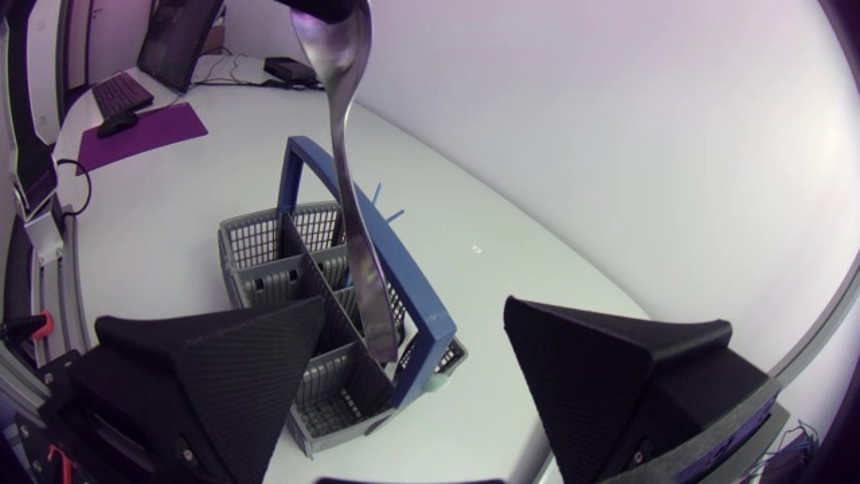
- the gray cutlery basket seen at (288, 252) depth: 11.8 inches
